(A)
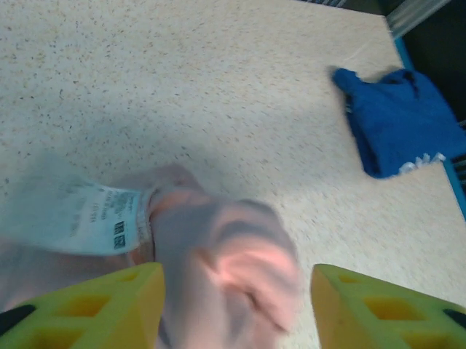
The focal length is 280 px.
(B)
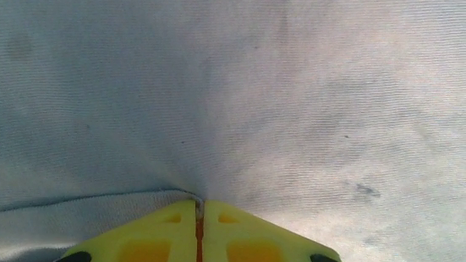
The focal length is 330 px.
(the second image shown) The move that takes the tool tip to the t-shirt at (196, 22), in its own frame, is 1 millimeter to the left, 49 millimeters up and 26 millimeters forward.
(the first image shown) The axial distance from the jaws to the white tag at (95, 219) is 146 millimeters.
